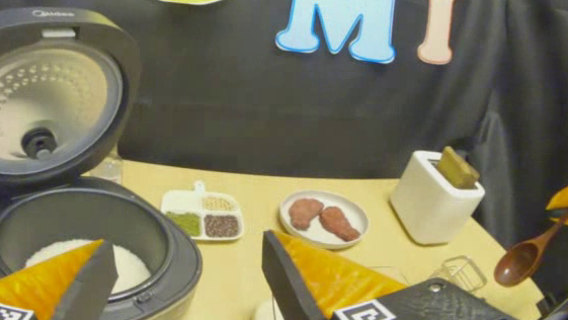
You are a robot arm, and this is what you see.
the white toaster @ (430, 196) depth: 685 mm
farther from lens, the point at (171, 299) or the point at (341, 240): the point at (341, 240)
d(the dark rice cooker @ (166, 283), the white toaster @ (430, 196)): 590 mm
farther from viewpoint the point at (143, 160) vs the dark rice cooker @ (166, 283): the point at (143, 160)
